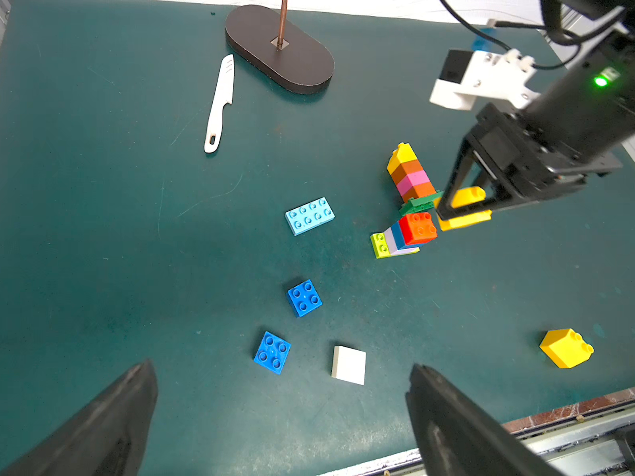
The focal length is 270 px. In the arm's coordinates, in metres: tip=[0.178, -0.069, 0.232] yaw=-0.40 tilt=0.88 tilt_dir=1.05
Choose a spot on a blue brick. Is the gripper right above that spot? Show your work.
Blue brick: pixel (272, 353)
Spot straight below the gripper: (254, 362)
Gap right in the image ~ 0.019 m
Gap up in the image ~ 0.008 m
Image right, in the arm's axes = (cos(yaw), sin(yaw)) = (cos(-0.40), sin(-0.40)) = (0.921, -0.389)
Image up, in the arm's axes = (-sin(yaw), cos(yaw)) = (0.389, 0.921)
Move = gap right * image right + gap up * image up = 0.019 * (0.921, -0.389) + 0.008 * (0.389, 0.921) = (0.021, 0.000) m
Target = tip + move = (0.178, -0.069) + (0.021, 0.000) = (0.199, -0.069) m
Distance to move = sqrt(0.021**2 + 0.000**2) = 0.021 m
Lined up (within 0.02 m)? 0.021 >= 0.02, so no
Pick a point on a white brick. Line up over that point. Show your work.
White brick: pixel (348, 364)
Spot straight below the gripper: (254, 362)
Gap right in the image ~ 0.104 m
Gap up in the image ~ -0.003 m
Image right, in the arm's axes = (cos(yaw), sin(yaw)) = (cos(-0.40), sin(-0.40)) = (0.921, -0.389)
Image up, in the arm's axes = (-sin(yaw), cos(yaw)) = (0.389, 0.921)
Move = gap right * image right + gap up * image up = 0.104 * (0.921, -0.389) + (-0.003) * (0.389, 0.921) = (0.095, -0.043) m
Target = tip + move = (0.178, -0.069) + (0.095, -0.043) = (0.273, -0.112) m
Distance to move = sqrt(0.095**2 + (-0.043)**2) = 0.104 m
Lined up already (within 0.02 m)? 0.104 >= 0.02, so no
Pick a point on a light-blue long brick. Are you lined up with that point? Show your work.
Light-blue long brick: pixel (309, 215)
Spot straight below the gripper: (254, 362)
Gap right in the image ~ 0.069 m
Gap up in the image ~ 0.171 m
Image right, in the arm's axes = (cos(yaw), sin(yaw)) = (cos(-0.40), sin(-0.40)) = (0.921, -0.389)
Image up, in the arm's axes = (-sin(yaw), cos(yaw)) = (0.389, 0.921)
Move = gap right * image right + gap up * image up = 0.069 * (0.921, -0.389) + 0.171 * (0.389, 0.921) = (0.130, 0.131) m
Target = tip + move = (0.178, -0.069) + (0.130, 0.131) = (0.308, 0.062) m
Distance to move = sqrt(0.130**2 + 0.131**2) = 0.185 m
Lined up (within 0.02 m)? 0.185 >= 0.02, so no
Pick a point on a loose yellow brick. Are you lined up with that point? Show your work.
Loose yellow brick: pixel (566, 348)
Spot straight below the gripper: (254, 362)
Gap right in the image ~ 0.385 m
Gap up in the image ~ 0.012 m
Image right, in the arm's axes = (cos(yaw), sin(yaw)) = (cos(-0.40), sin(-0.40)) = (0.921, -0.389)
Image up, in the arm's axes = (-sin(yaw), cos(yaw)) = (0.389, 0.921)
Move = gap right * image right + gap up * image up = 0.385 * (0.921, -0.389) + 0.012 * (0.389, 0.921) = (0.359, -0.139) m
Target = tip + move = (0.178, -0.069) + (0.359, -0.139) = (0.537, -0.208) m
Distance to move = sqrt(0.359**2 + (-0.139)**2) = 0.385 m
Lined up (within 0.02 m)? 0.385 >= 0.02, so no
